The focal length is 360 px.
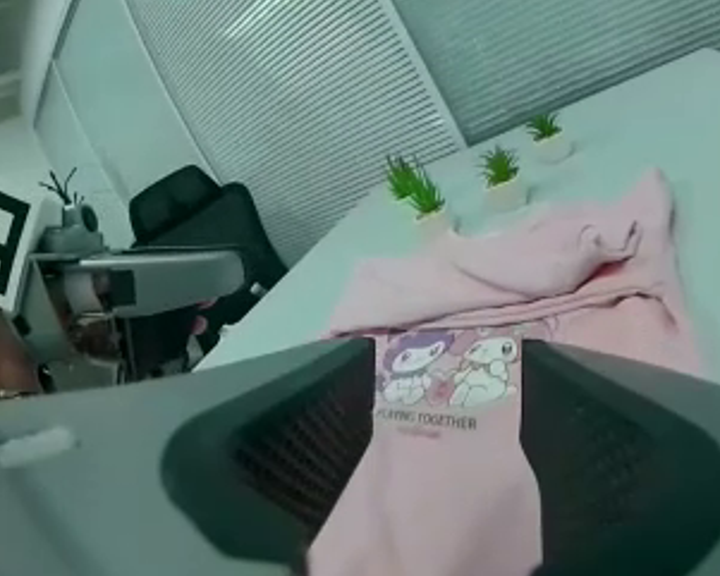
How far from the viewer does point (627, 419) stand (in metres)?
0.06

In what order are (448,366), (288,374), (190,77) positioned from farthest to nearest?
1. (190,77)
2. (448,366)
3. (288,374)

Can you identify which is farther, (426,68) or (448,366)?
(426,68)

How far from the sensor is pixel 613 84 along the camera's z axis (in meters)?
0.65

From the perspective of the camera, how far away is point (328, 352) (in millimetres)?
100

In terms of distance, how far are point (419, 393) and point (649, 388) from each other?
25.8 cm

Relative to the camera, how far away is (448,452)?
24.6 centimetres

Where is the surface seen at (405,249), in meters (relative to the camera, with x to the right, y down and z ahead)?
(0.070, -0.059, 0.572)

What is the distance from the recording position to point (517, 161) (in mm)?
597

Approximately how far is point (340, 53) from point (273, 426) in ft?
3.69

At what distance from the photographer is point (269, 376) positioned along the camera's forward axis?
0.272 feet

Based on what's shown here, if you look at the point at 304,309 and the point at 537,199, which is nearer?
the point at 537,199

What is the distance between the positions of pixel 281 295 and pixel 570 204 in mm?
562

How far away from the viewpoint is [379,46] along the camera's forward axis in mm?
873

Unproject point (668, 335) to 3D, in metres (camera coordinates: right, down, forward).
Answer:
(0.184, 0.043, 0.180)

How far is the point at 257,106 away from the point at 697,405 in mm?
1421

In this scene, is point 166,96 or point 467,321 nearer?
point 467,321

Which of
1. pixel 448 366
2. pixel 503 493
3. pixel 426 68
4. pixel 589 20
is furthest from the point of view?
pixel 426 68

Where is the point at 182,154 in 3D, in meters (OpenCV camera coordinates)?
(-0.863, -0.578, 1.614)

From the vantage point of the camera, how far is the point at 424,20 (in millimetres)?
770

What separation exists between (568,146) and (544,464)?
538mm

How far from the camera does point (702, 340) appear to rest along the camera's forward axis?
170 millimetres

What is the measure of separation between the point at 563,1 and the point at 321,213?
1.10 metres
